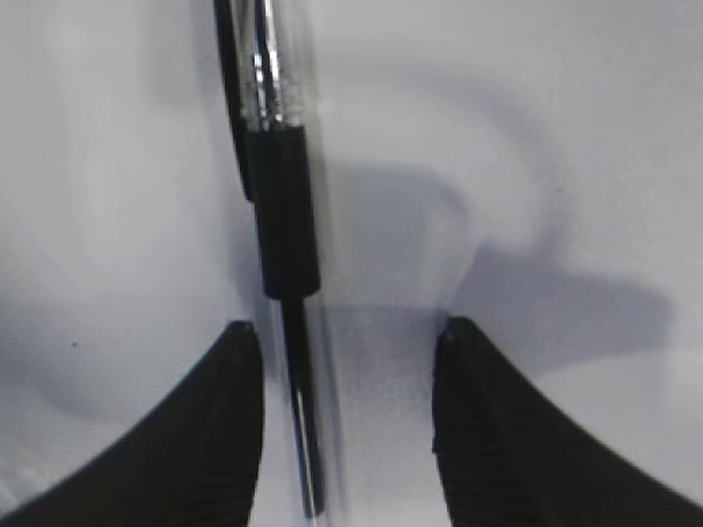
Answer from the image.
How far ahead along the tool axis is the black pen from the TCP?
approximately 1.1 centimeters
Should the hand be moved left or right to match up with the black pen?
left
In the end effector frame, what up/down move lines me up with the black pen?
up by 4.8 centimeters
